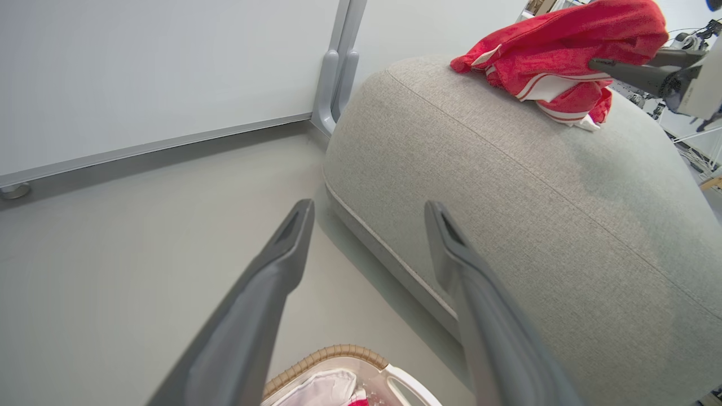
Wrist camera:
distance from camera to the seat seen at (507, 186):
297 mm
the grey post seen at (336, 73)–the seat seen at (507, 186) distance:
507 mm
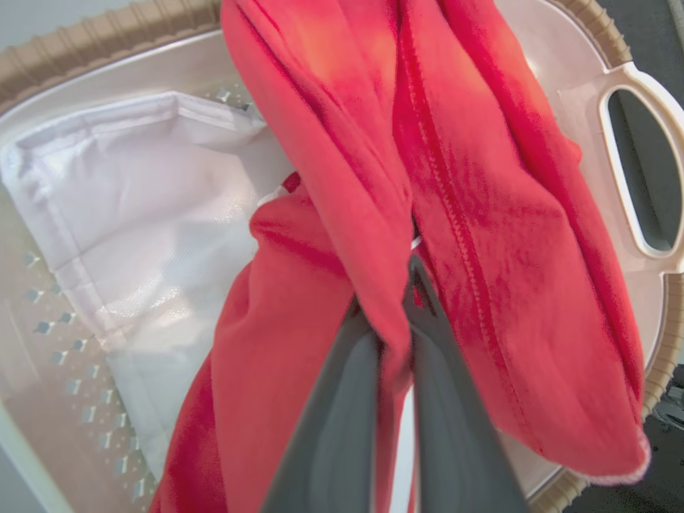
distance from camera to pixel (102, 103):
111 mm
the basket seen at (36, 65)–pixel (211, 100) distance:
55 mm
